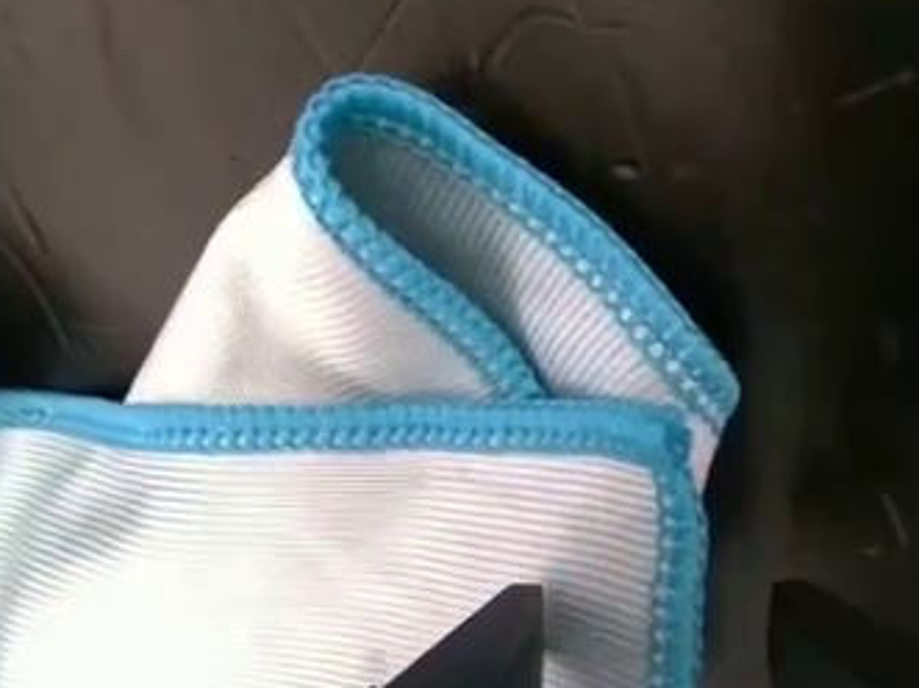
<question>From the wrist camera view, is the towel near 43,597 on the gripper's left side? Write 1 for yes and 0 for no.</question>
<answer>1</answer>
